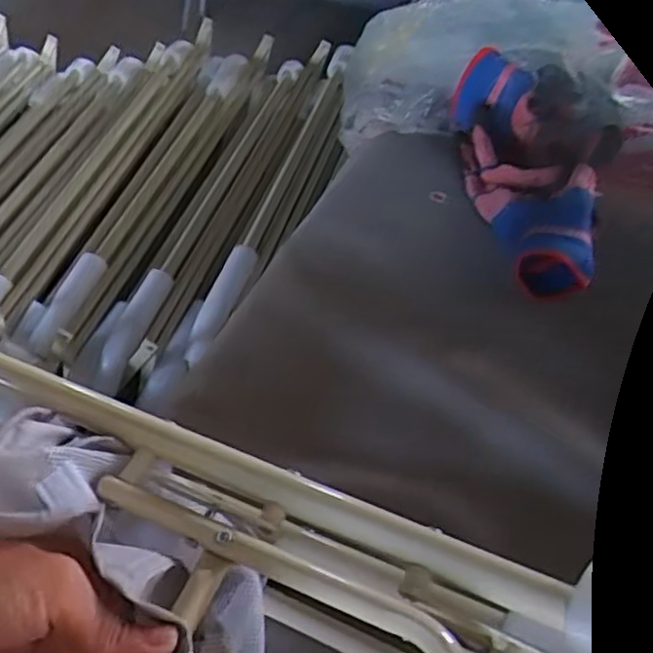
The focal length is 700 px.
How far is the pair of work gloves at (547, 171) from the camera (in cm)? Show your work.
Opposite edges: (549, 63), (549, 297)
True span ≈ 18.2 cm
Apparent span = 297 − 63 = 234 px
Depth = focal length × true span ÷ apparent span = 700 × 18.2 ÷ 234 = 54.4 cm
